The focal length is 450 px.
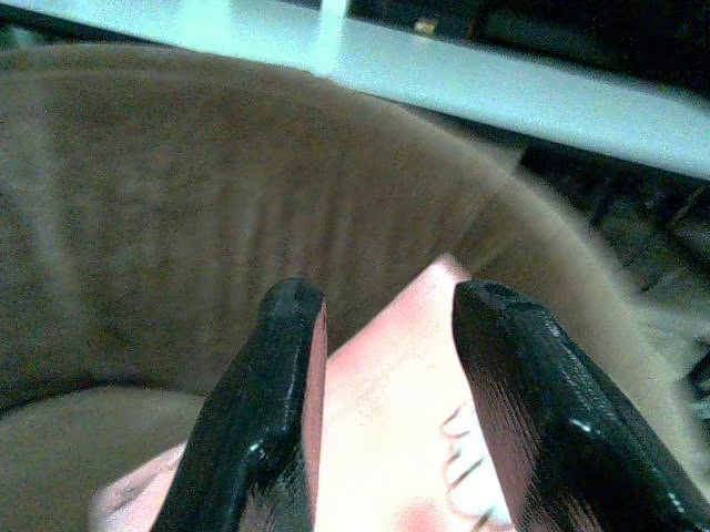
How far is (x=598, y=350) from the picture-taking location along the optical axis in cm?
34.4

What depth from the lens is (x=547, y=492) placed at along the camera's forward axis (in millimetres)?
63

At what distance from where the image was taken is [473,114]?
548 millimetres

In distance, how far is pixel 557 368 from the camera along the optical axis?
0.064m

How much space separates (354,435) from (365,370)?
0.050 meters

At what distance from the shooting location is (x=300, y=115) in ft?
1.499

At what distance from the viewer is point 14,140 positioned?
0.408 meters

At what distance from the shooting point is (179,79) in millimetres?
447

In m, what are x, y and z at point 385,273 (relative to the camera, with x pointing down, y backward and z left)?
(0.012, -0.447, -0.028)

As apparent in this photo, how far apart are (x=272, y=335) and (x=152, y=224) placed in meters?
0.424

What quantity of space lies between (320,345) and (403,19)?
1.106 meters

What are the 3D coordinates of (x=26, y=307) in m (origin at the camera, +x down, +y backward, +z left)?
(0.046, -0.445, 0.331)

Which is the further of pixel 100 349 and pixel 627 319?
pixel 100 349

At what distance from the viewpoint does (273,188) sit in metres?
0.454

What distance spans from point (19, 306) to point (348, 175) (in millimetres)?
352

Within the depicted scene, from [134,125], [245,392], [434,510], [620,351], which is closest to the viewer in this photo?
[245,392]

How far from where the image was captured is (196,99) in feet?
1.465

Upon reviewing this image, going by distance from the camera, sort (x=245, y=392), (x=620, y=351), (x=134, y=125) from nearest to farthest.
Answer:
(x=245, y=392), (x=620, y=351), (x=134, y=125)

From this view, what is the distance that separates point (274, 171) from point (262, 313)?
15.37 inches

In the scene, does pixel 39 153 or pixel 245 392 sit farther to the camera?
pixel 39 153

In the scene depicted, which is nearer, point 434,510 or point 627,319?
point 434,510

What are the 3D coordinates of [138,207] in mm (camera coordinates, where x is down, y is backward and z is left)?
(-53, -441, 217)

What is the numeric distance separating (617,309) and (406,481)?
22.2 cm
